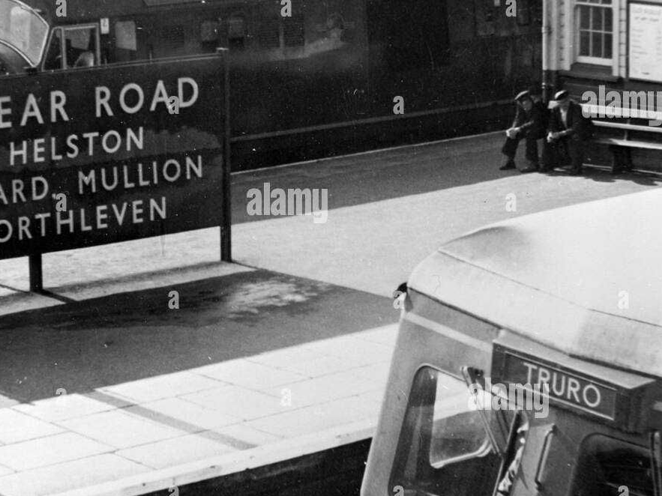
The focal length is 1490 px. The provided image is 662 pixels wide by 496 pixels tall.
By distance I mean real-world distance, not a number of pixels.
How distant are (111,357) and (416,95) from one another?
11051mm

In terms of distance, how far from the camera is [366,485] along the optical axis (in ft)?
18.6

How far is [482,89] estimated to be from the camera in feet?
74.8

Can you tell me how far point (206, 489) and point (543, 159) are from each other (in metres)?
13.0

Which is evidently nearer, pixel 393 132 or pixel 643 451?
pixel 643 451

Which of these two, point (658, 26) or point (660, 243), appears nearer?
point (660, 243)

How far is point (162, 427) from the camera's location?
981cm

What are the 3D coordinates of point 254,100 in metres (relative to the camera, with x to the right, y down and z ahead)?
(-1.03, -1.99, 20.01)

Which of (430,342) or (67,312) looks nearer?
(430,342)

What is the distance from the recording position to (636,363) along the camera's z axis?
447 cm

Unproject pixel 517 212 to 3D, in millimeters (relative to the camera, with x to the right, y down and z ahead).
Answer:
(2081, -397, 16738)

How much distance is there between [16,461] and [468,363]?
479 cm

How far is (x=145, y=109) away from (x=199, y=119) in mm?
612

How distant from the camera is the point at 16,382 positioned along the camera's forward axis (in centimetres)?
1107

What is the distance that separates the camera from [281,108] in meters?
20.3

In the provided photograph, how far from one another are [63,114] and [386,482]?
8.42 meters

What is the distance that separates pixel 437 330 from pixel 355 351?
20.8 feet

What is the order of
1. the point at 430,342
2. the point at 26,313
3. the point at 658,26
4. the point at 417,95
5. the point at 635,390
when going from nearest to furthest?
the point at 635,390 → the point at 430,342 → the point at 26,313 → the point at 658,26 → the point at 417,95

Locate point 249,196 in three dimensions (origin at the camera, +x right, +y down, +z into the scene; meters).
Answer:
(-1.00, -0.63, 18.21)

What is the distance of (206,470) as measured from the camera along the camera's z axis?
6.96 metres

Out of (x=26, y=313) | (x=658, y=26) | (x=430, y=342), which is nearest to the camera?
(x=430, y=342)

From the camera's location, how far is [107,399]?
1051 centimetres

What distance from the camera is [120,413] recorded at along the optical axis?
10.1 meters
